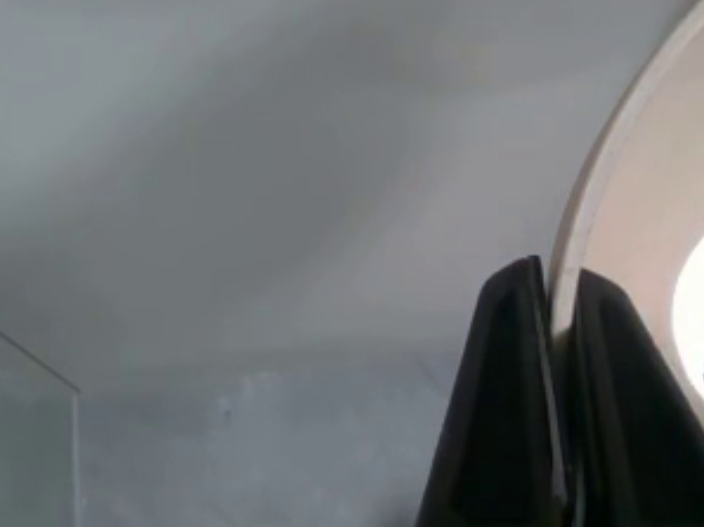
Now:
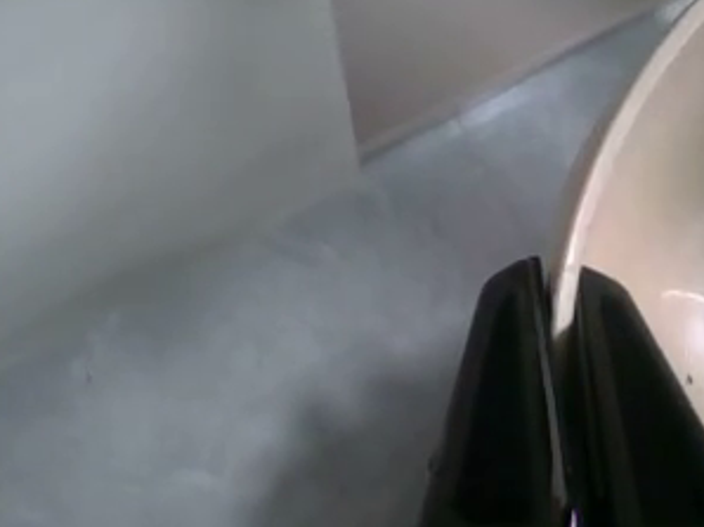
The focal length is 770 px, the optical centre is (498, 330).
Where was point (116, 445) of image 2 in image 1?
[226, 483]
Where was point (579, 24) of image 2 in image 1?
out of view
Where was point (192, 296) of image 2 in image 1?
[342, 380]
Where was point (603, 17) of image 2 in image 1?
out of view
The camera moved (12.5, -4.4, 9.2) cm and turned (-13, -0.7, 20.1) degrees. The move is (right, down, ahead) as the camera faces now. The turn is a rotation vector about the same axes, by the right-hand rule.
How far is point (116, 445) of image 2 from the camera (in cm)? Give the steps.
Match in image 1: (226, 483)
Lens distortion: small
Corrected for the turn = (226, 483) rotated by (13, 0.7, -20.1) degrees = (282, 389)
Parallax in x = 282 - 116 = 166 px
Pixels from centre = 282 - 498 = -216 px
Depth = (focal length · move right - pixels from centre · move ahead) / parallax = (770 · 12.5 - (-216) · 9.2) / 166 = (9625 - (-1987.2)) / 166 = 11612.2 / 166 = 70.0 cm
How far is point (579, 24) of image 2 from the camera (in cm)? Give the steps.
Match in image 1: out of view, so can't triangulate
Depth ≈ 70.1 cm
